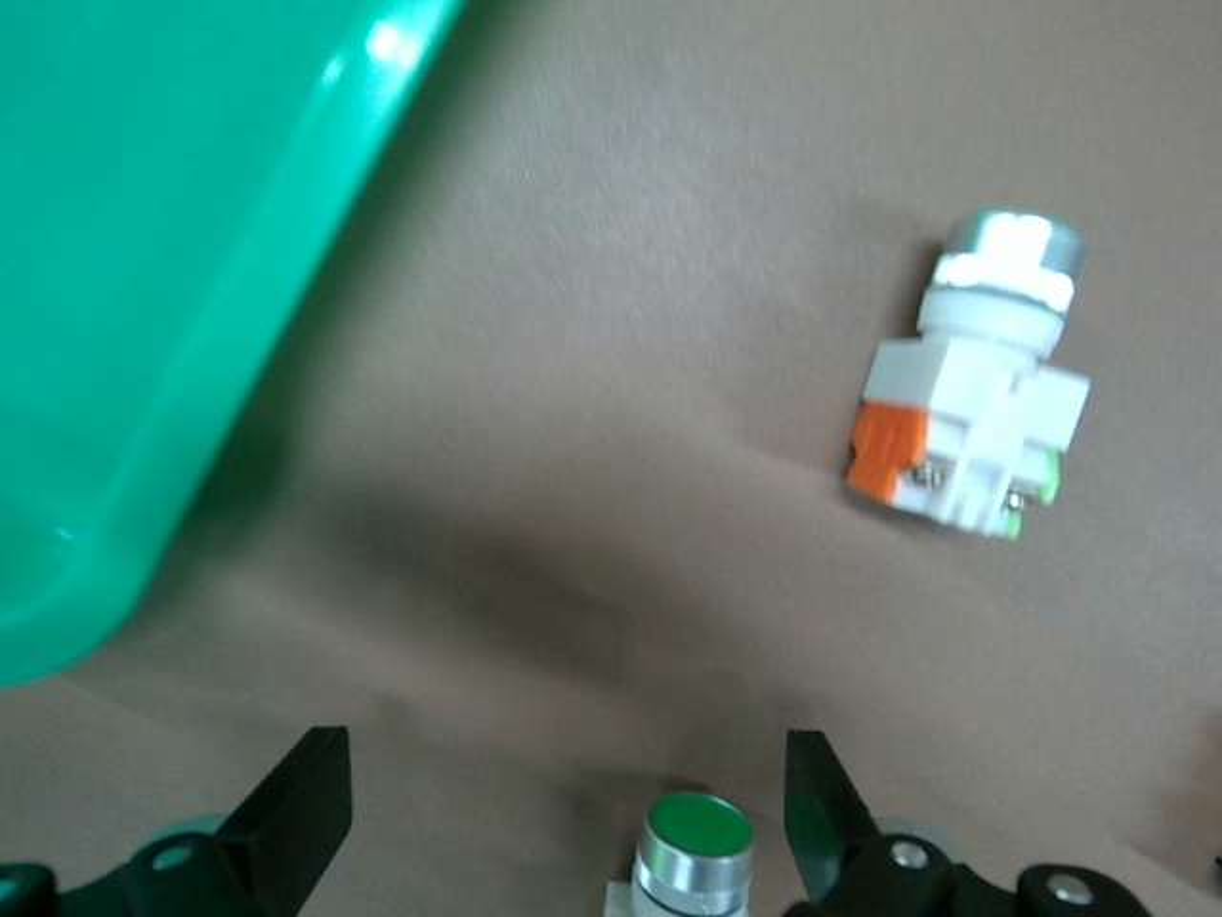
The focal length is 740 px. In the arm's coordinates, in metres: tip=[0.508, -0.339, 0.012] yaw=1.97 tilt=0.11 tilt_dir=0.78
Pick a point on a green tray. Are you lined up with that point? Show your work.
Green tray: at (193, 144)
Spot straight below the gripper: (571, 705)
Error right in the picture ≈ -0.076 m
Error up in the picture ≈ 0.132 m
Picture right, in the arm's axes = (cos(yaw), sin(yaw)) = (cos(1.97), sin(1.97)) = (-0.389, 0.921)
Picture up, in the arm's axes = (-sin(yaw), cos(yaw)) = (-0.921, -0.389)
Move = error right · picture right + error up · picture up = -0.076 · (-0.389, 0.921) + 0.132 · (-0.921, -0.389) = (-0.092, -0.121) m
New position = tip + move = (0.508, -0.339) + (-0.092, -0.121) = (0.416, -0.460) m
Length of the move = √((-0.092)² + (-0.121)²) = 0.152 m
Lined up (within 0.02 m)? 0.152 ≥ 0.02, so no
